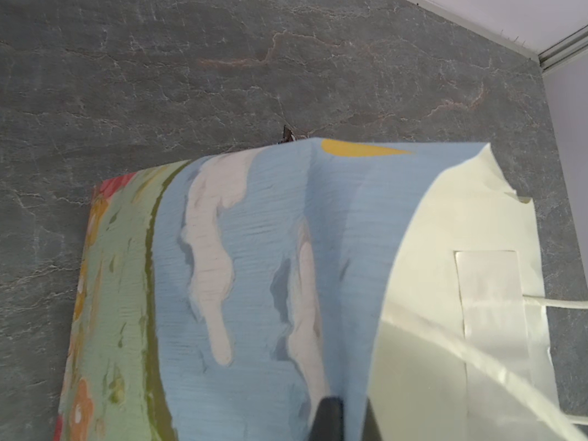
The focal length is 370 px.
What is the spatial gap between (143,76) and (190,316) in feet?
0.946

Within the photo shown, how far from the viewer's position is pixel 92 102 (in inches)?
13.31

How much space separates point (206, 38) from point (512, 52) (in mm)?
604

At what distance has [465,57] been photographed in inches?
23.60

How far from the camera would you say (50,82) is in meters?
0.328

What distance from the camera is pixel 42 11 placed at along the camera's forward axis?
336 millimetres

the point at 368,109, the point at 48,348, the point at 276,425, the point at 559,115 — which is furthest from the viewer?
the point at 559,115

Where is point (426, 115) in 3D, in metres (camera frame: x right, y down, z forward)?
(0.198, -0.145, 0.525)

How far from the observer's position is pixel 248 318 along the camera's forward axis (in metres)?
0.125

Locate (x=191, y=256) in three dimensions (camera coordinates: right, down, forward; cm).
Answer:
(-3.8, 1.3, 14.8)

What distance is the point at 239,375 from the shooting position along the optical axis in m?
0.123

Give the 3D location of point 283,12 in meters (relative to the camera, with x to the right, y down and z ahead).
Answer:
(-0.010, -0.236, 0.447)

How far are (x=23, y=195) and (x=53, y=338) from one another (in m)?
0.103

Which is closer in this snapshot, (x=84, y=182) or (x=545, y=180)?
(x=84, y=182)

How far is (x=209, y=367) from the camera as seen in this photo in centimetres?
13.2

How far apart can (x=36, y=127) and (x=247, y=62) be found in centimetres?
20.2

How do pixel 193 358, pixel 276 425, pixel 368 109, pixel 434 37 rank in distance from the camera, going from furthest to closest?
pixel 434 37 > pixel 368 109 > pixel 193 358 > pixel 276 425

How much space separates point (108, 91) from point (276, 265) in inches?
11.73

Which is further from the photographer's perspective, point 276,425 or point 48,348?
point 48,348

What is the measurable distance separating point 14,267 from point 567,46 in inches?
36.73

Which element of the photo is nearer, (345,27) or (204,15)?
(204,15)

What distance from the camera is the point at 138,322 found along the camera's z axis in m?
0.171

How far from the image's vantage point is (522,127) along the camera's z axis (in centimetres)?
63.9
